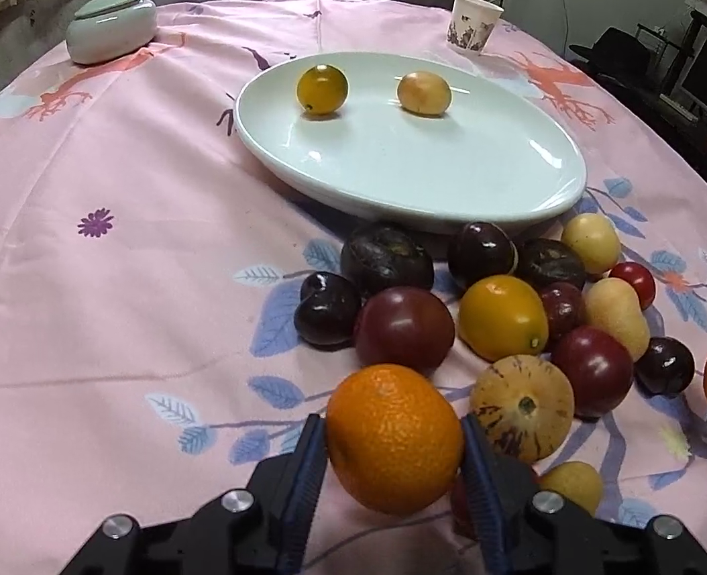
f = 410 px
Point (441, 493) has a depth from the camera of ten centimetres.
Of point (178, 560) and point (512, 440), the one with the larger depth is point (512, 440).
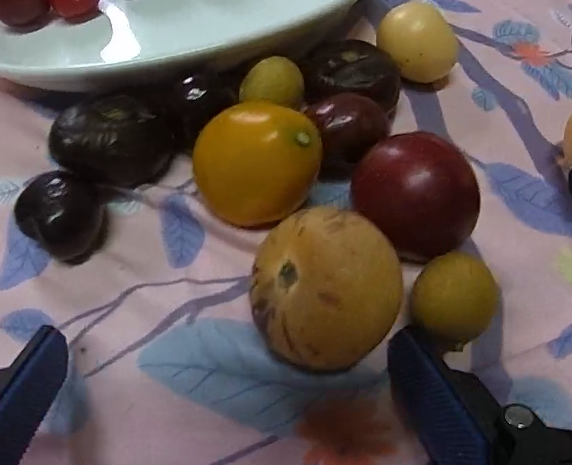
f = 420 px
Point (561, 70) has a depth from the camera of nineteen centimetres.
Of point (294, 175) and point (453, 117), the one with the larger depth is point (453, 117).
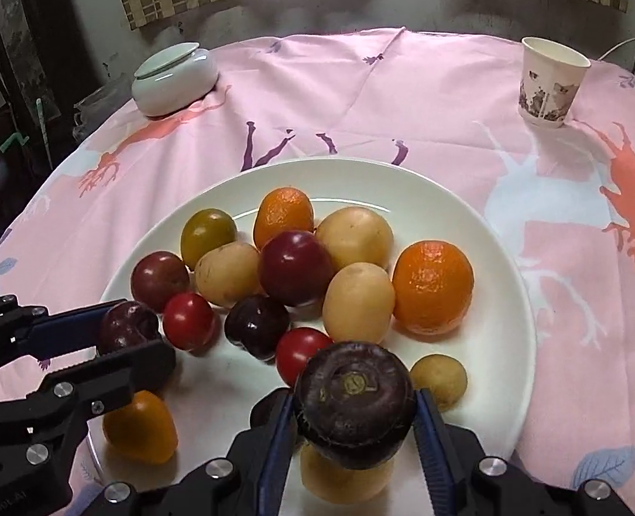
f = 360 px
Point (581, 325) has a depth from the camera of sixteen centimetres.
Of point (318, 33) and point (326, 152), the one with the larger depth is point (318, 33).
